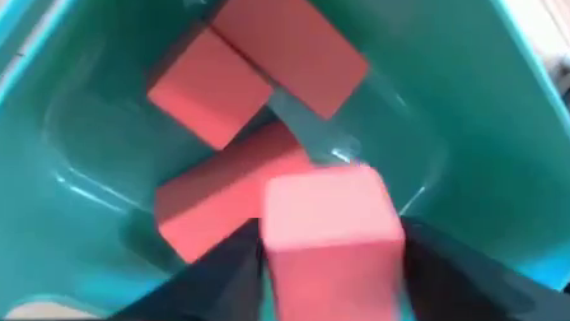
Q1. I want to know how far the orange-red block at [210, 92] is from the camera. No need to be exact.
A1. about 134 mm

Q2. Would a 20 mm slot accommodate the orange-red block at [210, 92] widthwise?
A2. no

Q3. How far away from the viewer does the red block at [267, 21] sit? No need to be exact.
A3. about 136 mm

